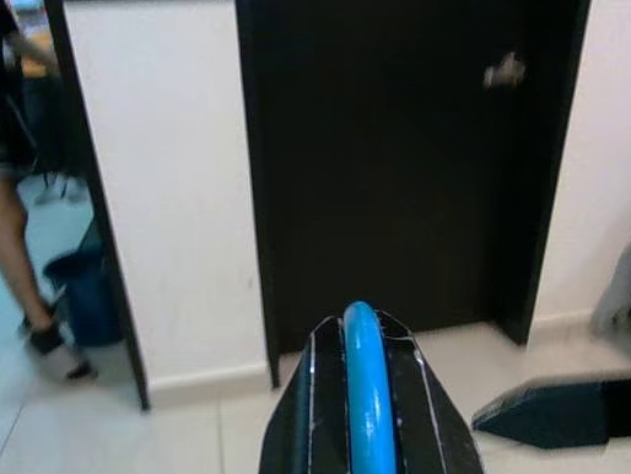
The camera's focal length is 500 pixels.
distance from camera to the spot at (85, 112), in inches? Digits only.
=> 39.2
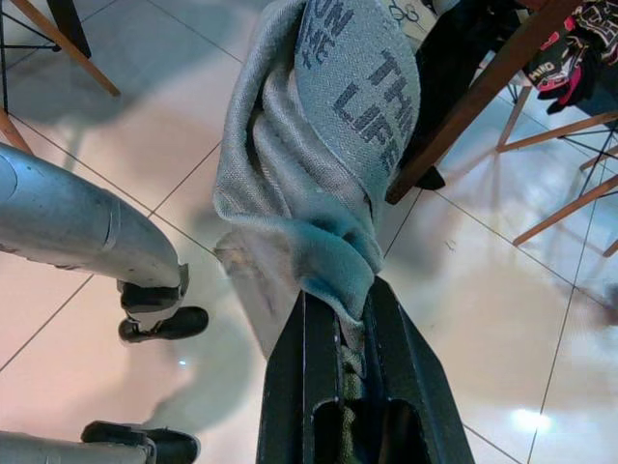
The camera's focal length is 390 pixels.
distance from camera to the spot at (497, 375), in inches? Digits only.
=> 36.6
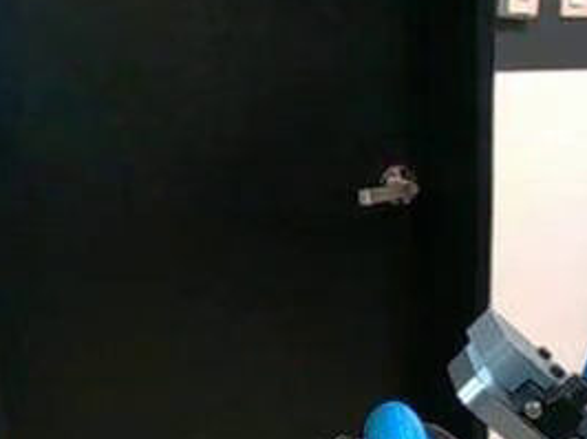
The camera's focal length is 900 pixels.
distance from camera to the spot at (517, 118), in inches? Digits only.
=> 53.0
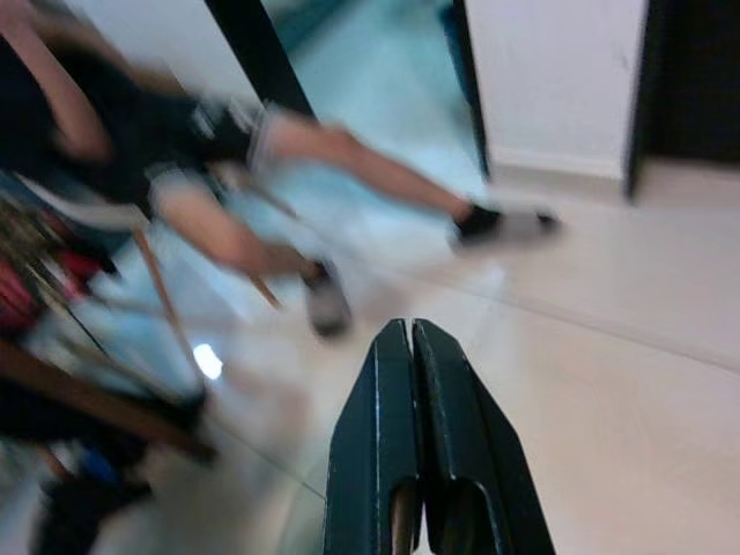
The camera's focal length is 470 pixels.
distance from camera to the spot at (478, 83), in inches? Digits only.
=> 39.3
